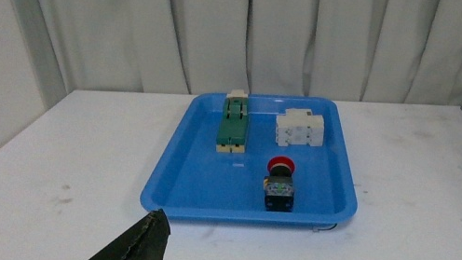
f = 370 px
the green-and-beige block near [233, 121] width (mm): 45
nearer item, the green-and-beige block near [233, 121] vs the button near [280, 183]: button
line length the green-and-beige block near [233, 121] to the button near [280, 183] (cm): 17.5
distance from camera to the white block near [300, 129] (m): 0.592
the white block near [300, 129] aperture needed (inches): 3.0
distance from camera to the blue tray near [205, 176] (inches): 21.1
